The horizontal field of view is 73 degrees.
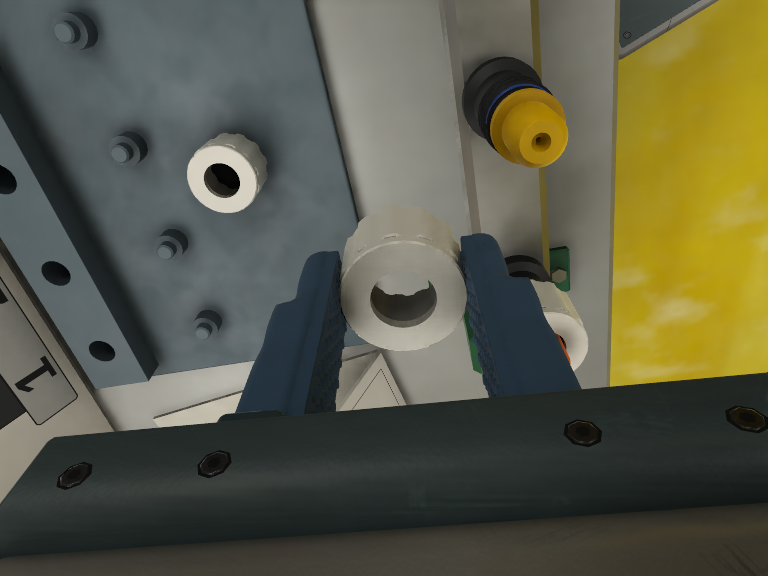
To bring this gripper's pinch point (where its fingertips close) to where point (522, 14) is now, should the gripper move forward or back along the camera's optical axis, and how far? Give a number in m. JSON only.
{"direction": "forward", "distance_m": 0.035}

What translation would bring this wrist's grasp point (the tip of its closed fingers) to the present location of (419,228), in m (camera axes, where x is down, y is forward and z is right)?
(-0.011, -0.018, 0.004)

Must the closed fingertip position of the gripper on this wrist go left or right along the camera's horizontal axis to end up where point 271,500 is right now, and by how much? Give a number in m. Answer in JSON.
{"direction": "left", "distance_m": 0.020}

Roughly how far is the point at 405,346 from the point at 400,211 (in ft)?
0.135

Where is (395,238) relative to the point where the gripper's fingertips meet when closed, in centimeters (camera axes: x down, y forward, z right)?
(-0.8, -2.3, -0.3)

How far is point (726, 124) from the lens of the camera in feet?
3.546

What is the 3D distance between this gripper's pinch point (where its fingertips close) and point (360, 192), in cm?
15.8

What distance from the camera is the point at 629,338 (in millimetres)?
1361

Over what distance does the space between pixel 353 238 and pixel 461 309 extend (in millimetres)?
40

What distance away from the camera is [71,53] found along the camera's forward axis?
0.268 m

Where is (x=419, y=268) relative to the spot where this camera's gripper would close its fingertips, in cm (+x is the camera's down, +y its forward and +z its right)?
(0.0, -2.1, 0.4)

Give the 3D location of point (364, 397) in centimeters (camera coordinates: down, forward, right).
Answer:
(7.4, 35.1, -1.3)

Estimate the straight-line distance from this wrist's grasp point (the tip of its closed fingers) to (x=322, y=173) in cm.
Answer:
15.3

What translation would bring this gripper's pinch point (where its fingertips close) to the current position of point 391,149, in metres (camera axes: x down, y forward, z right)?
(-0.074, 0.134, -0.002)

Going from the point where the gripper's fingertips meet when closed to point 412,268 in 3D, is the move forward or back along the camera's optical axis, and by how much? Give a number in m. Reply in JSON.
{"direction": "back", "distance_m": 0.021}

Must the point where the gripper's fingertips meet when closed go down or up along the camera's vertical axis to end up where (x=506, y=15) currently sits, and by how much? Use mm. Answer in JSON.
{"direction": "up", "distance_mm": 99}

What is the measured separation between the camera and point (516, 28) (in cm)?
20.1

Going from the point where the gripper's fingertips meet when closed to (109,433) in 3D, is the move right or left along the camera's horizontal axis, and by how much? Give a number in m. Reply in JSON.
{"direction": "left", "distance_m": 0.049}

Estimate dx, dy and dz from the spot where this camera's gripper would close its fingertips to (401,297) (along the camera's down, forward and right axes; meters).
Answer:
(0.009, 0.011, 0.000)

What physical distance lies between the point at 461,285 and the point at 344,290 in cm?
3.3
